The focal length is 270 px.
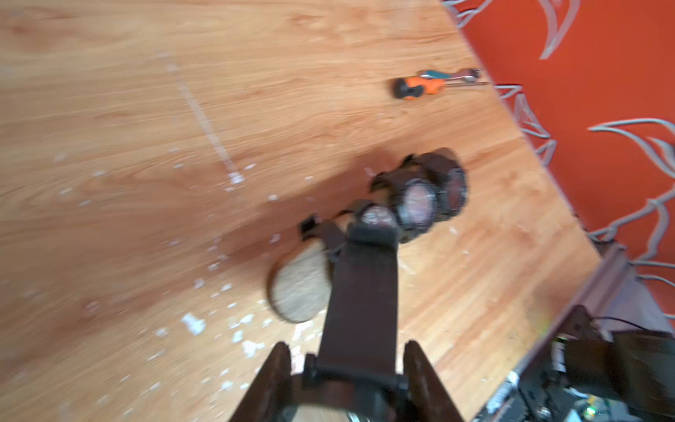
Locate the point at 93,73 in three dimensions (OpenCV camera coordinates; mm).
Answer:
(-256, -135, 284)

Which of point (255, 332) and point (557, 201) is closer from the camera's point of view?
point (255, 332)

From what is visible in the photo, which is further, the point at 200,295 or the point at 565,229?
the point at 565,229

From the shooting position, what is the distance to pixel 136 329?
0.231 meters

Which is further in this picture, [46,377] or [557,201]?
[557,201]

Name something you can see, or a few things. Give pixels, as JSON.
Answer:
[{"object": "watch", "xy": [358, 295]}]

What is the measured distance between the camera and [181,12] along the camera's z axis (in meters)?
0.344

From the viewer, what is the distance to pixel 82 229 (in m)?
0.240

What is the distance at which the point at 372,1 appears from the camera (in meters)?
0.494

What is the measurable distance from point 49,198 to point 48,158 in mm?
37

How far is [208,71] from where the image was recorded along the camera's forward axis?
32.9cm

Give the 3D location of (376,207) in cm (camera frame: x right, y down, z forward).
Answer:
(3.5, -0.3, 23.5)

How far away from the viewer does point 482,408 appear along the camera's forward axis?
1.026 ft

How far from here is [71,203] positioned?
0.243 metres

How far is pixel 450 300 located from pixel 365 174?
190 millimetres

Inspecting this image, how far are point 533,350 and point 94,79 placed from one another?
61.1 cm

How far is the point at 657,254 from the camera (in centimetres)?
48.5

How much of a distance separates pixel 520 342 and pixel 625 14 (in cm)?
53.6
